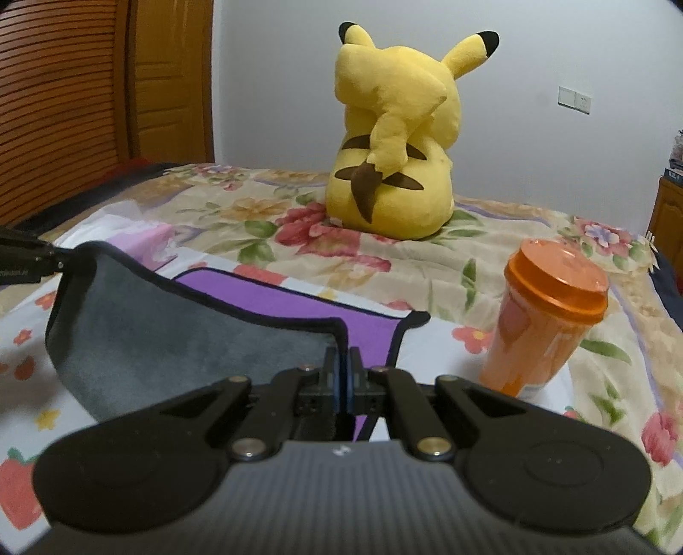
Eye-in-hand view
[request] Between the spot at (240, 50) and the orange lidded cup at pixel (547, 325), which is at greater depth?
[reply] The spot at (240, 50)
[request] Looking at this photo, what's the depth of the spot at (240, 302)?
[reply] 33.8cm
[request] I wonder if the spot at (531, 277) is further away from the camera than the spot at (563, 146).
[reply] No
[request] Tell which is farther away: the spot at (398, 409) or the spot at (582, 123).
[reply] The spot at (582, 123)
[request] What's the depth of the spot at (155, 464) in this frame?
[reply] 4.4cm
